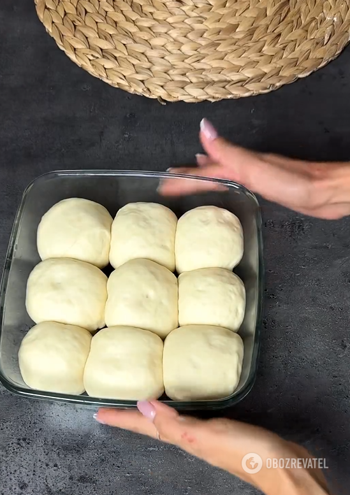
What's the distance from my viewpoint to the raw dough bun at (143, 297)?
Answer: 697 millimeters from the camera.
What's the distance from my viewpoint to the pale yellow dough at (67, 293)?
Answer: 699 millimeters from the camera.
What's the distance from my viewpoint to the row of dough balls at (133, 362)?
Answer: 667 millimeters from the camera.
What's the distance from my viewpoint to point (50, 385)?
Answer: 676 millimeters from the camera.
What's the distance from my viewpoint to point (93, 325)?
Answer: 710 millimeters from the camera.
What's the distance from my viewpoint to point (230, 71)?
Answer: 861 millimeters from the camera.
